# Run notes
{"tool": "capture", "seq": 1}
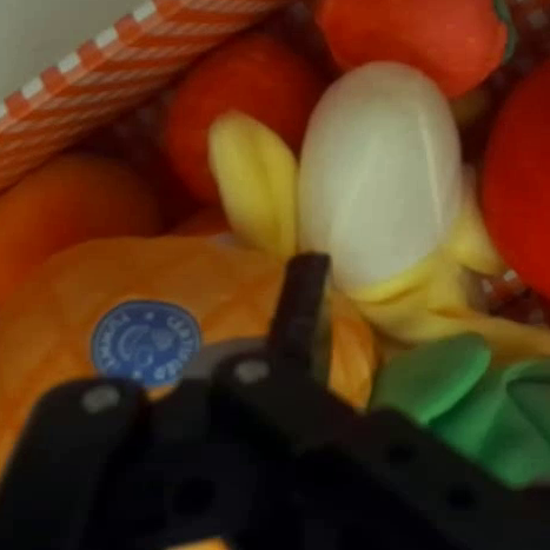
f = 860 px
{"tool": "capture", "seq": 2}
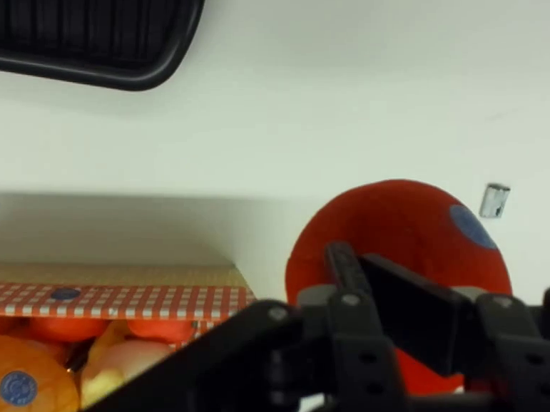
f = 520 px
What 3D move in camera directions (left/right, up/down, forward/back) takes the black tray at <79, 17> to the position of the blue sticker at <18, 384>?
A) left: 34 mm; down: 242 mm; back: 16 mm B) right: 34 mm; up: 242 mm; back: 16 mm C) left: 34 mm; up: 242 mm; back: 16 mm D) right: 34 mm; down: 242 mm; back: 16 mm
A
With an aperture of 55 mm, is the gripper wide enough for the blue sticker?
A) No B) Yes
B
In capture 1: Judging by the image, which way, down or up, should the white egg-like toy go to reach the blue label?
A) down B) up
A
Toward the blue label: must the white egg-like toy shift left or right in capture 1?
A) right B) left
B
